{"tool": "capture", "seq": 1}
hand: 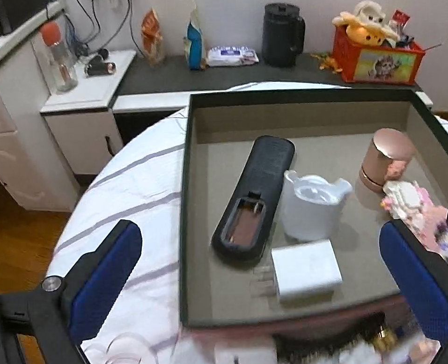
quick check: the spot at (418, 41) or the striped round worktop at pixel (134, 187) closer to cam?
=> The striped round worktop at pixel (134, 187).
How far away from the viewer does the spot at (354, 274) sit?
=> Approx. 22 centimetres.
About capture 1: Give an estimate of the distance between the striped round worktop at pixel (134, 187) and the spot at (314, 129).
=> Approx. 22 centimetres.
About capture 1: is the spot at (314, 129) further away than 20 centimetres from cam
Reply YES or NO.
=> YES.
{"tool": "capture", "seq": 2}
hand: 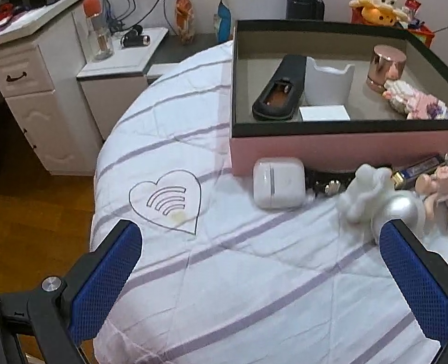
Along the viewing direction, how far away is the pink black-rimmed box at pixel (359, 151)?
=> Approx. 23 centimetres.
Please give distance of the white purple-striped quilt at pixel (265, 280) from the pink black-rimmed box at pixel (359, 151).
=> Approx. 14 centimetres.
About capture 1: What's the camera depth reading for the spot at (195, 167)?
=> Approx. 28 centimetres.
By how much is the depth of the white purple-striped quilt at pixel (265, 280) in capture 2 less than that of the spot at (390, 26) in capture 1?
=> 72 centimetres.
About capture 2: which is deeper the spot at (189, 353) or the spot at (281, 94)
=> The spot at (281, 94).
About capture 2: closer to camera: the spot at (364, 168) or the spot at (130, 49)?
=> The spot at (364, 168).
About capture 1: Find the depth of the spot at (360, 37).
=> Approx. 79 centimetres.
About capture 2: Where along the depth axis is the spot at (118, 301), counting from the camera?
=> Approx. 20 centimetres.
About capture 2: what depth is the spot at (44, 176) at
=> Approx. 125 centimetres.
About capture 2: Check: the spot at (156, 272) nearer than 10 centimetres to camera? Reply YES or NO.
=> NO.
